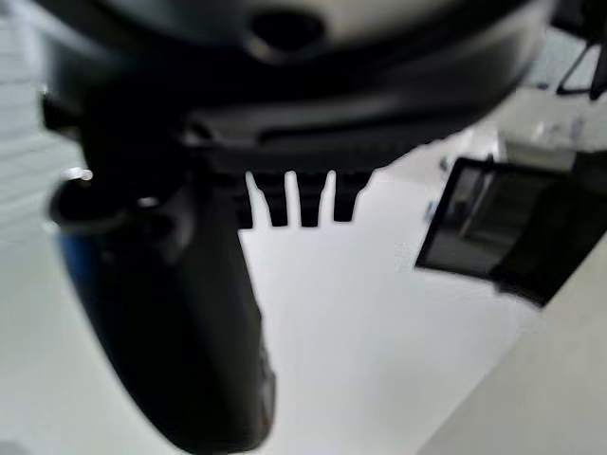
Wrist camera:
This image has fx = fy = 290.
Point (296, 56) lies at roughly 5.0 centimeters from the camera.
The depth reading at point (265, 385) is 9.4 centimeters.
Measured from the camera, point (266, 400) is 9.3 centimeters away.
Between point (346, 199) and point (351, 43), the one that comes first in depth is point (351, 43).
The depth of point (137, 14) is 4.5 centimeters.
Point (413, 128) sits 6.9 centimeters from the camera.
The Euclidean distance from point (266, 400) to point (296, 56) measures 9.5 centimeters.
